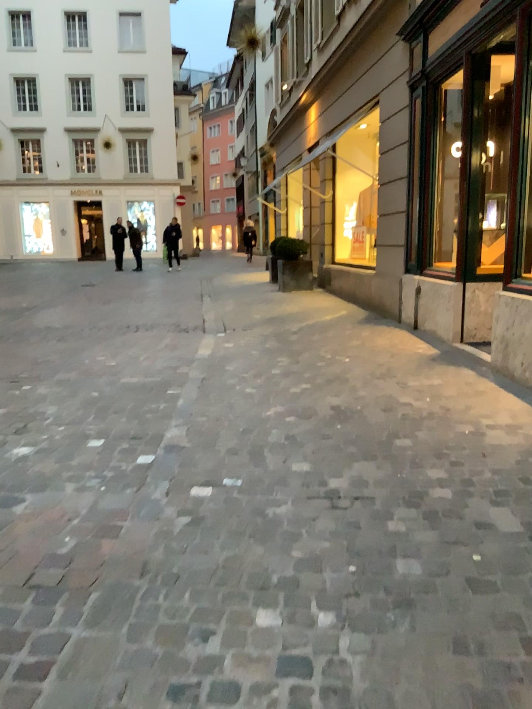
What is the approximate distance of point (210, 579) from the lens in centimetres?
208

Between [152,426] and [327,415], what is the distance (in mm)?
1120

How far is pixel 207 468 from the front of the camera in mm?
3033

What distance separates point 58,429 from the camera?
363 centimetres

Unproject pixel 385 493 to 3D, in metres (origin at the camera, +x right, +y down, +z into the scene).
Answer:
(0.56, 0.68, 2.73)

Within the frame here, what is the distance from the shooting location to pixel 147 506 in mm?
2617

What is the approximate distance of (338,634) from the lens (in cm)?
180

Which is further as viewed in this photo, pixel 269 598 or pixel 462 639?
pixel 269 598

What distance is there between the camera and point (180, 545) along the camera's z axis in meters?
2.30

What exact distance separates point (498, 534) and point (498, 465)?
0.70 metres

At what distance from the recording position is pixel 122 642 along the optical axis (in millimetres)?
1766

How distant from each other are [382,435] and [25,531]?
78.8 inches

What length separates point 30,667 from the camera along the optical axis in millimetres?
1674

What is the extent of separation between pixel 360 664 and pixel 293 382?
118 inches

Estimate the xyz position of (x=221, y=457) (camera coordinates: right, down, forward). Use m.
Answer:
(-0.23, 0.59, 3.18)

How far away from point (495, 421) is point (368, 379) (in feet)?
3.99

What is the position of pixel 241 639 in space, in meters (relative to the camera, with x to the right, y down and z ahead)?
(-0.07, 0.88, 1.77)

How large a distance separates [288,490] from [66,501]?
102 centimetres

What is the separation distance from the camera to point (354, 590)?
2.02m
